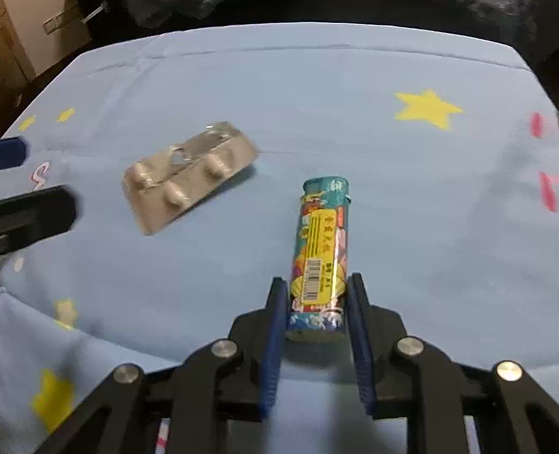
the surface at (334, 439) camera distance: 10.4 cm.
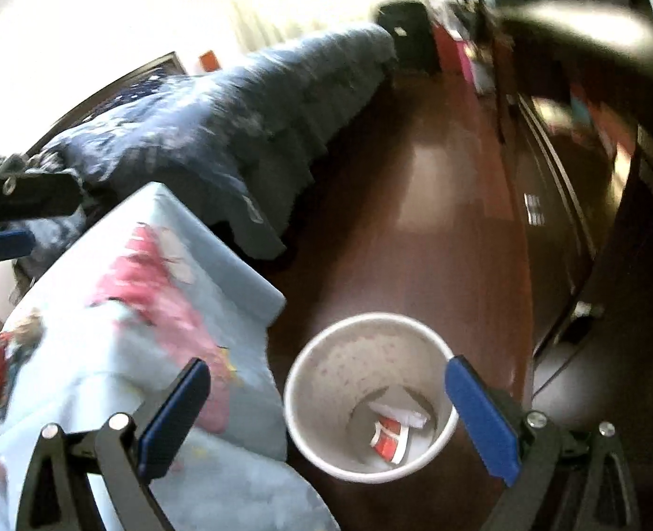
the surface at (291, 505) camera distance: 22.6 cm.
